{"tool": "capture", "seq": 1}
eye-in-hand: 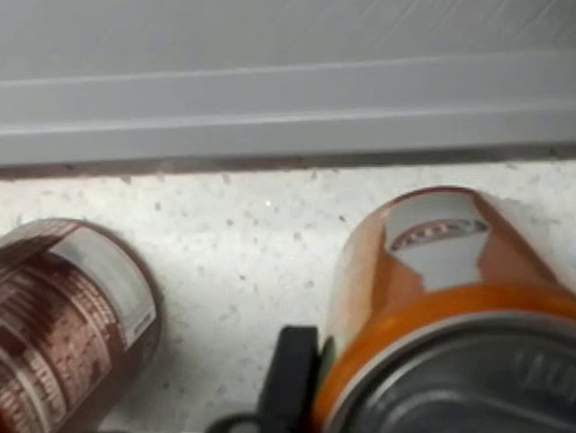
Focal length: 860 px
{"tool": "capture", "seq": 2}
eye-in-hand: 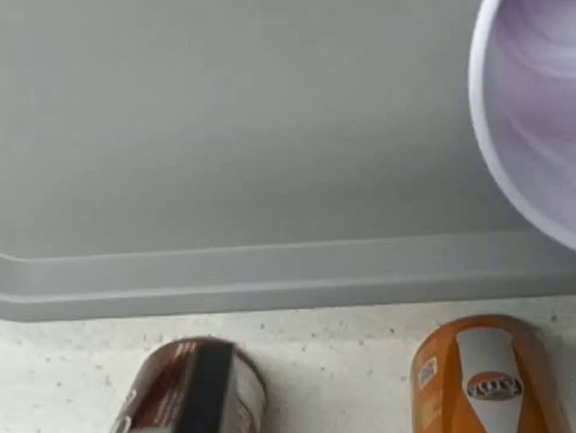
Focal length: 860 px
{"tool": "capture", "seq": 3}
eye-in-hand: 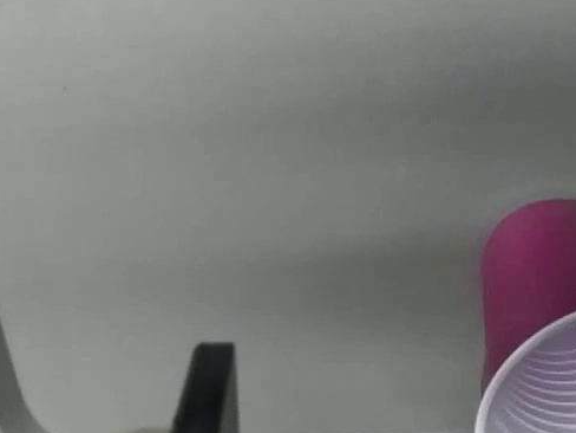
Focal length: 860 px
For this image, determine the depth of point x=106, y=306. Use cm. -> 38.8
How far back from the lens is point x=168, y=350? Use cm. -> 39.5
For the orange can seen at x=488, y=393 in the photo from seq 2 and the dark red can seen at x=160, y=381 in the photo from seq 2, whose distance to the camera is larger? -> dark red can
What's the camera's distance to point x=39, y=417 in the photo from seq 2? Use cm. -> 38.4
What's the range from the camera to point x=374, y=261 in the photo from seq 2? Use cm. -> 32.9
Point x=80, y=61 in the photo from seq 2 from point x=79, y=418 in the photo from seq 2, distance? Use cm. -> 16.0
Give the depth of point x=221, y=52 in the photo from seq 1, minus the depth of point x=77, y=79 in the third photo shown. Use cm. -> -11.8
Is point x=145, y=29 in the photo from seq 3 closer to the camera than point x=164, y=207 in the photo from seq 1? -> No
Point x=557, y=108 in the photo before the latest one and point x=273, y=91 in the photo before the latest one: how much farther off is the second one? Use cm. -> 7.4
